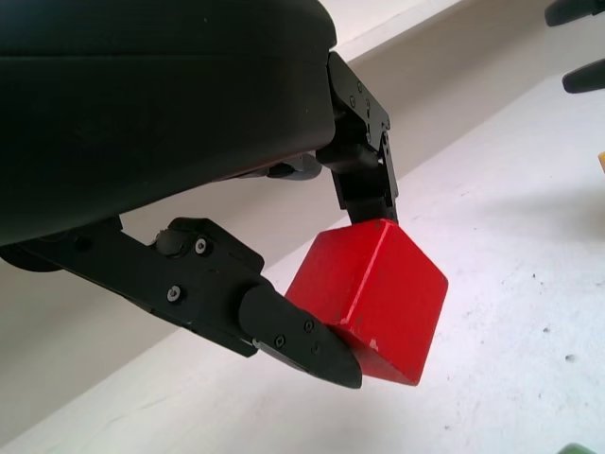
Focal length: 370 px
I want to know how far point [552, 433] is from the camera. Tell me briefly. Somewhere near 17cm.
How much distance separates the camera from point [586, 438]? Tell me briefly. 16cm from the camera.
Tell me the distance from the viewpoint to point [519, 438]. Tell me briefly. Depth: 17cm.
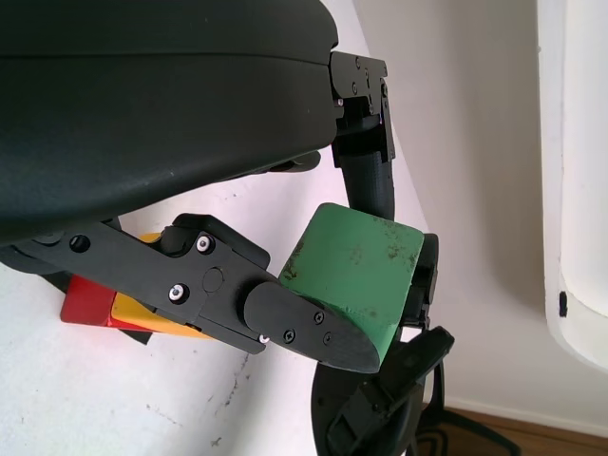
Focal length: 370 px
I want to know how far point [160, 341] is from the camera. Tell me briefly. Somewhere near 28cm.
How much distance separates the camera from point [50, 351]? Tell me briefly. 21cm from the camera.
Tell me the distance from the viewpoint to point [30, 350]. Tell me briefly. Depth: 20cm.
